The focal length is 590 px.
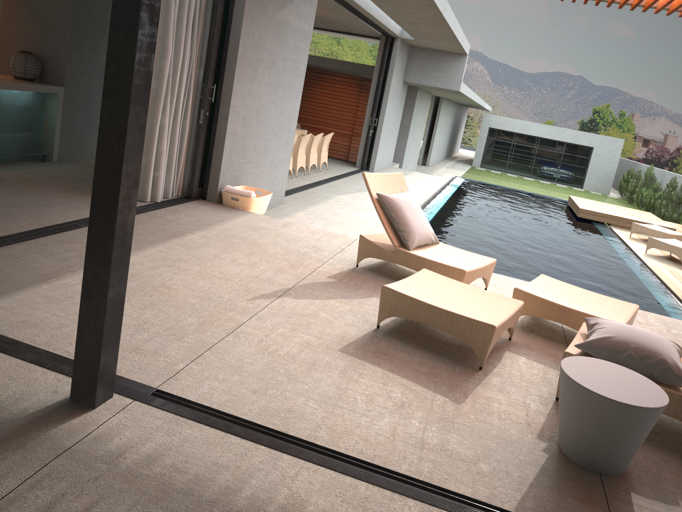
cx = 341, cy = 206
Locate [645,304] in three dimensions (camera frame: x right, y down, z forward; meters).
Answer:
(3.61, 1.16, 6.99)

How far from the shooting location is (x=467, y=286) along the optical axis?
167 inches

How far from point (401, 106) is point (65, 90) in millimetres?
10478

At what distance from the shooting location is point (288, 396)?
2.84 metres

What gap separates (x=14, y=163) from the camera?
260 inches

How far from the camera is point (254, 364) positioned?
10.1 ft

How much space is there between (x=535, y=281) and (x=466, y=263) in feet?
1.83

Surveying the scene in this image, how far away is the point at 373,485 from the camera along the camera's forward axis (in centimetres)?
227

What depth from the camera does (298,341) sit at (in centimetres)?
346

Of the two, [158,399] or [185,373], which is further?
[185,373]

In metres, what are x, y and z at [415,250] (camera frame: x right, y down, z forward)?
(0.64, 0.37, 5.04)

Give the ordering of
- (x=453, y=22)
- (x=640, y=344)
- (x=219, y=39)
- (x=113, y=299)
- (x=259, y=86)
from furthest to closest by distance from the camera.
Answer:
1. (x=453, y=22)
2. (x=259, y=86)
3. (x=219, y=39)
4. (x=640, y=344)
5. (x=113, y=299)

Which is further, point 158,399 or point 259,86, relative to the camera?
point 259,86

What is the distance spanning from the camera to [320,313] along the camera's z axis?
13.0 ft

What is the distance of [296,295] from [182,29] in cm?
317

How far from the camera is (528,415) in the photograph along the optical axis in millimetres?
3102

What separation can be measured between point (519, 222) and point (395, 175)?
643cm

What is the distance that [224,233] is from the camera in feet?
18.0

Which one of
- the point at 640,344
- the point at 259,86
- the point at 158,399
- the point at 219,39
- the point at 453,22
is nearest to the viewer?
the point at 158,399

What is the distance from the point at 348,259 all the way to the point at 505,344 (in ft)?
5.84

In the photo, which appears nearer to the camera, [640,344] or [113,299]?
[113,299]

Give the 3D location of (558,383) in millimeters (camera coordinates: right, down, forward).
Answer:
(1226, 997, 3317)

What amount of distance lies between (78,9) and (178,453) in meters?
6.19
